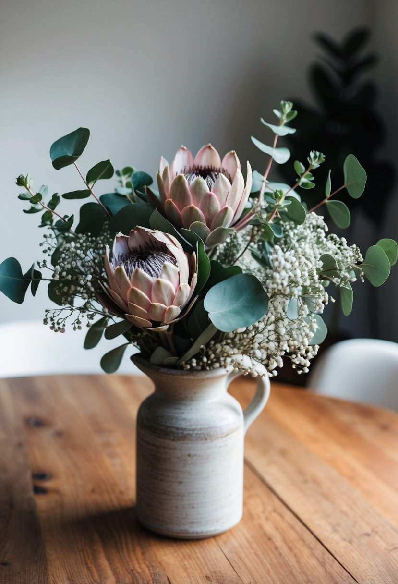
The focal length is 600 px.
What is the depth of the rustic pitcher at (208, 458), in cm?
74.2
